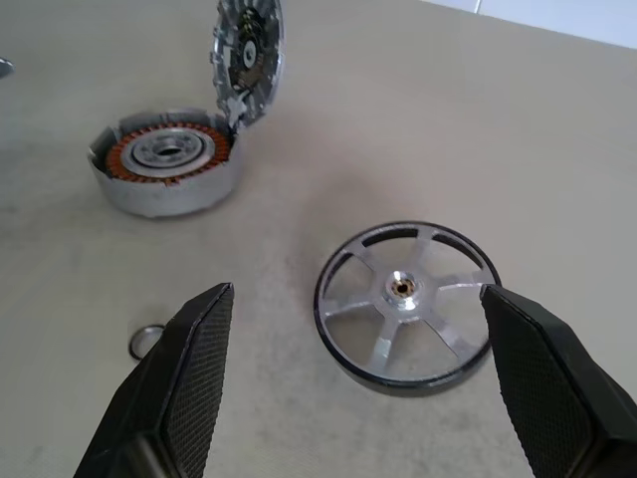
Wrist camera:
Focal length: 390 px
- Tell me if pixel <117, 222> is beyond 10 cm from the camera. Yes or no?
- Yes.
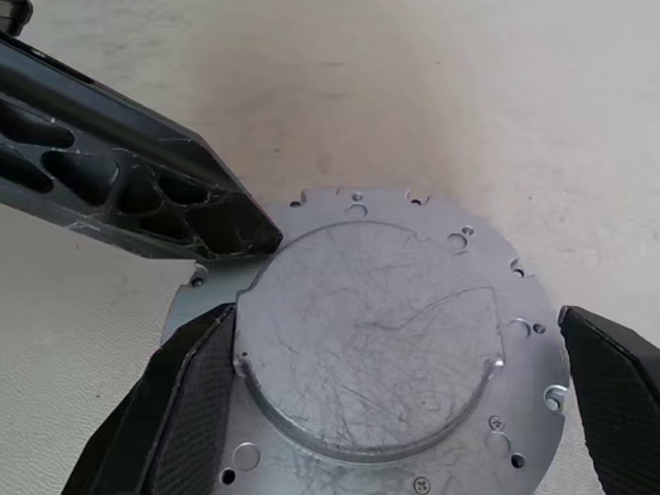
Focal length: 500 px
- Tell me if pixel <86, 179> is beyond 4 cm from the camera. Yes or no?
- Yes.
